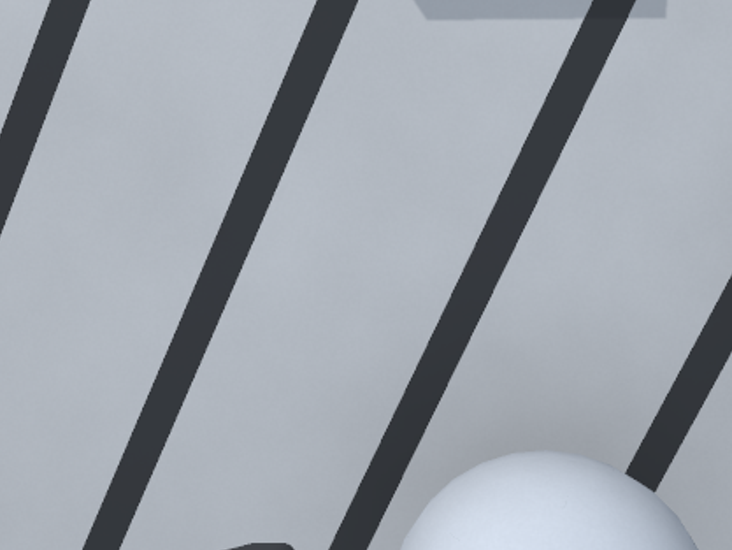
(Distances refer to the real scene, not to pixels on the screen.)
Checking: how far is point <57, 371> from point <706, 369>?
About 15.3 cm.

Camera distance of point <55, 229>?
About 22.8 cm.

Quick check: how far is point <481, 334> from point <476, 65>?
About 6.2 cm.

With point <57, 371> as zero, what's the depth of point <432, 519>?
About -3.9 cm.

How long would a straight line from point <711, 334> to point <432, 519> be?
About 7.9 cm.

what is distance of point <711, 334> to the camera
About 22.3 cm.

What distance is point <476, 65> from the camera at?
About 21.4 cm.

